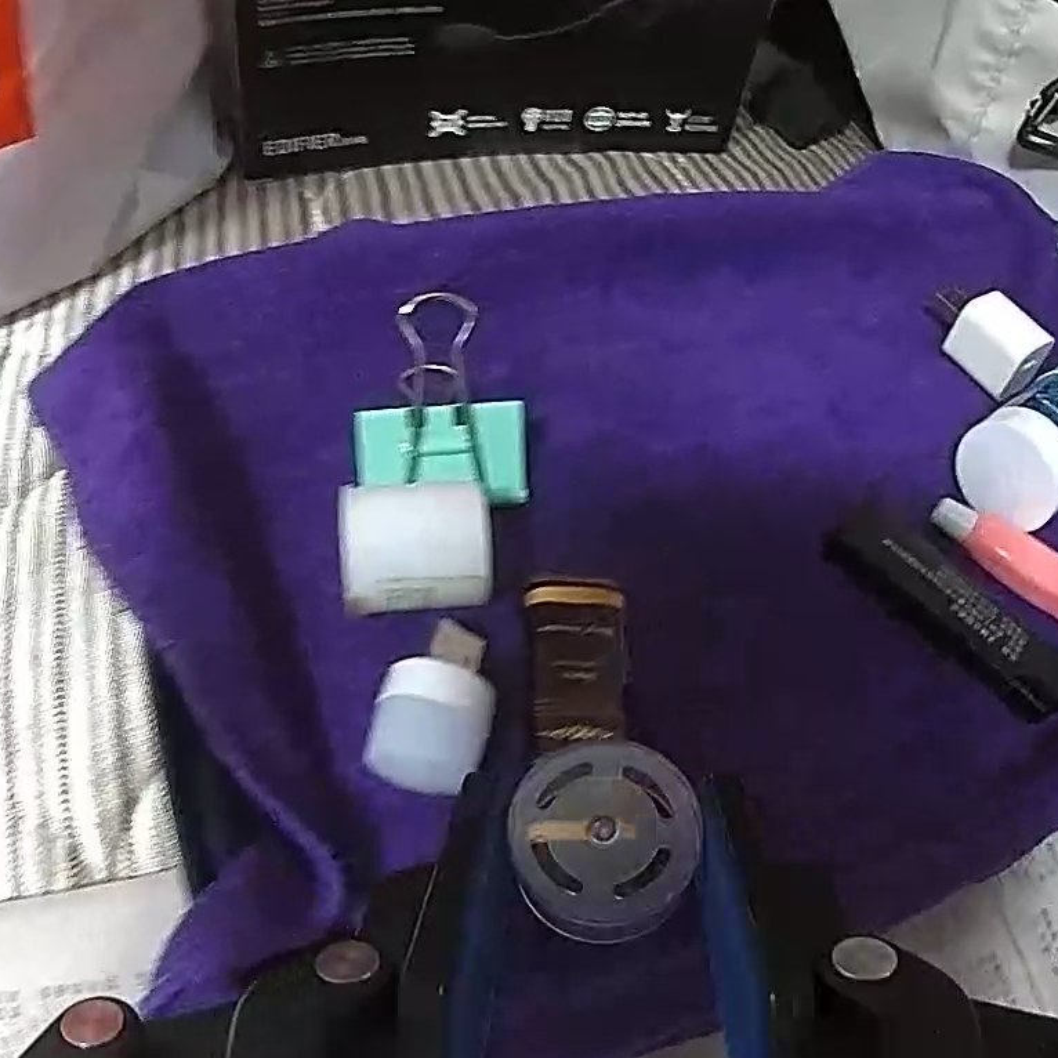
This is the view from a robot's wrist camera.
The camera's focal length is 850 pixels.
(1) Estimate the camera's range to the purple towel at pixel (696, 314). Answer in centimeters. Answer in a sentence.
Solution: From where the picture was taken, the purple towel at pixel (696, 314) is about 26 centimeters away.
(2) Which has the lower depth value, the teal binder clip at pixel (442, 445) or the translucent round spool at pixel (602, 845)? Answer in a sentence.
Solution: Comparing the teal binder clip at pixel (442, 445) with the translucent round spool at pixel (602, 845), the nearer to the camera is the translucent round spool.
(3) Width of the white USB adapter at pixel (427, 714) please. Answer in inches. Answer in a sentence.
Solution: To grasp the white USB adapter at pixel (427, 714), the gripper must open about 1 inch.
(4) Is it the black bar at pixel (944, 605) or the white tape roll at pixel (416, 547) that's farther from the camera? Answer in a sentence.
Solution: From the camera's viewpoint, the farther of the black bar at pixel (944, 605) and the white tape roll at pixel (416, 547) is the black bar.
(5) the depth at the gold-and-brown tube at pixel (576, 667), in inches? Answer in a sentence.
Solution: Looking through the camera, the gold-and-brown tube at pixel (576, 667) is about 7 inches away.
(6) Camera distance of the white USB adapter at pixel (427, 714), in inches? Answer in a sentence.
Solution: The white USB adapter at pixel (427, 714) is at a depth of 6 inches.
